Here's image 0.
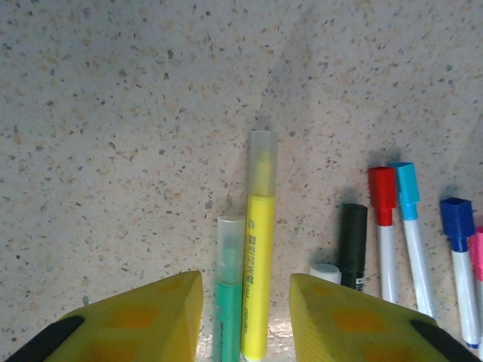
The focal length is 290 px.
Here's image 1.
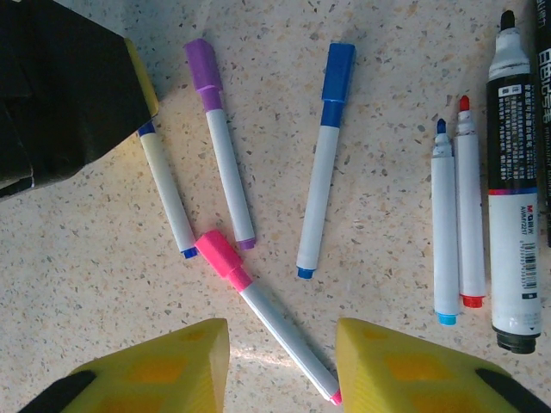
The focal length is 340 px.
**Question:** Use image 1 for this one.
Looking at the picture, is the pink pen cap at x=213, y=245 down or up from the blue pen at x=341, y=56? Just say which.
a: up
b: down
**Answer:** b

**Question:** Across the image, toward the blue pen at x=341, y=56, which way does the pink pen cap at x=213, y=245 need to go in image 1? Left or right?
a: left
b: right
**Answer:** b

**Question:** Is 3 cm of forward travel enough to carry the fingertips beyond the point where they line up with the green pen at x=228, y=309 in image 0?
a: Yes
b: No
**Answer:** b

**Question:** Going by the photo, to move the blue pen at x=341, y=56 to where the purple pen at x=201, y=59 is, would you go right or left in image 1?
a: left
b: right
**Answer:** a

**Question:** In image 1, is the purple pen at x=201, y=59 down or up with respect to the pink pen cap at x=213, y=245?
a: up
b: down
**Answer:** a

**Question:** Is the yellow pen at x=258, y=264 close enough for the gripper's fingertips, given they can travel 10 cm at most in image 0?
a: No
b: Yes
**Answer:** b

